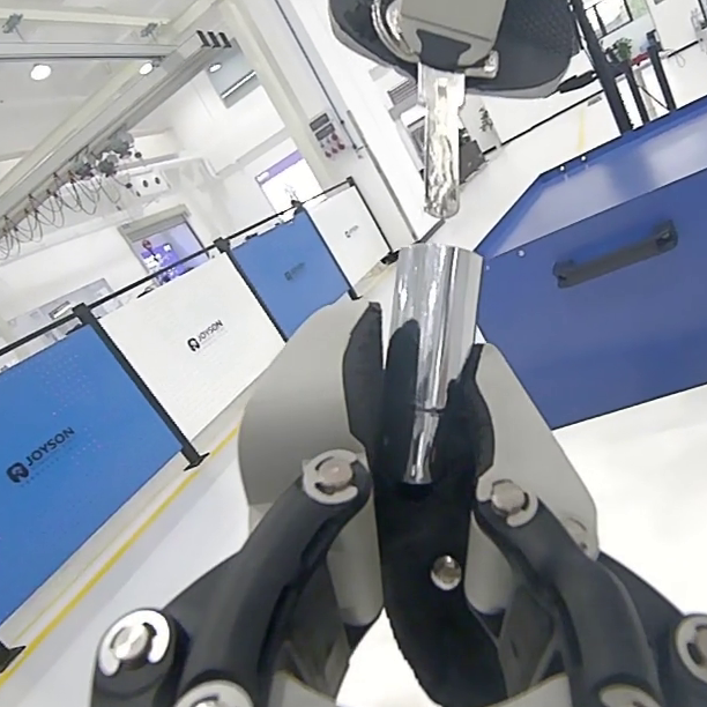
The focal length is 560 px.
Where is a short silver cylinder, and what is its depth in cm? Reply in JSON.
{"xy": [436, 297], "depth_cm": 12.0}
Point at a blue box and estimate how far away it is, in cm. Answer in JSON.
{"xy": [661, 262], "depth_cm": 62.5}
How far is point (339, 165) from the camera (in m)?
6.323
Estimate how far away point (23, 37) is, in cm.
444.1
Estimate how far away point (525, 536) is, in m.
0.084
